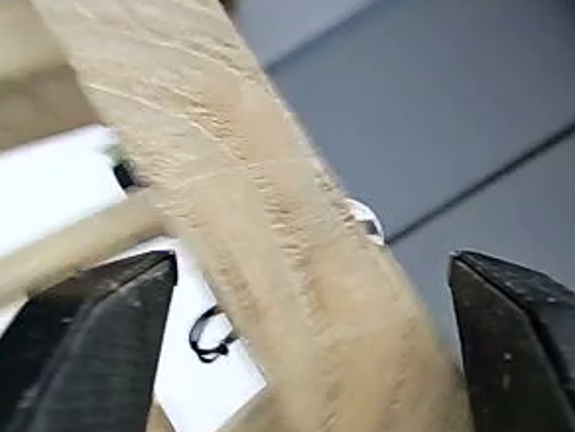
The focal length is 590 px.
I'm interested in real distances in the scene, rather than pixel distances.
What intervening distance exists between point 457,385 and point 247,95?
0.190 ft

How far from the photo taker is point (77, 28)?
103mm

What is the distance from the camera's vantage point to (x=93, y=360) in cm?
7.2

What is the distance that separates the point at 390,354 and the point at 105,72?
0.066 meters

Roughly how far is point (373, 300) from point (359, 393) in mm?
15

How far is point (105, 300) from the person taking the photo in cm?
7.7

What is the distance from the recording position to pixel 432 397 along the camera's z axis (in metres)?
0.092

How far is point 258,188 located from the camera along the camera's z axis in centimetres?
9.8

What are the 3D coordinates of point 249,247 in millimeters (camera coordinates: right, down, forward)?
(-6, 5, 96)

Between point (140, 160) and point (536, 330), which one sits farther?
point (140, 160)

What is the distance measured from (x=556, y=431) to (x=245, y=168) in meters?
0.060

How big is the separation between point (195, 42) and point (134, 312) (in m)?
0.047

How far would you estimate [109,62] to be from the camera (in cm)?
10.2

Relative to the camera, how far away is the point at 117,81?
102mm

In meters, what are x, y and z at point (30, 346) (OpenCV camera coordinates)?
(-0.028, 0.014, 0.068)

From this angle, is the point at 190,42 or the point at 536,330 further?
the point at 190,42

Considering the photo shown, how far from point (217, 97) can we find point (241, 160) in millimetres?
12

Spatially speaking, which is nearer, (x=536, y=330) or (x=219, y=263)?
(x=536, y=330)

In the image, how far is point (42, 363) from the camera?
6.5 centimetres

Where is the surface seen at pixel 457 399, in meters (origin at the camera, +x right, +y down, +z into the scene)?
(0.027, 0.029, 0.091)

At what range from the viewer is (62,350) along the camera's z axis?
0.067m
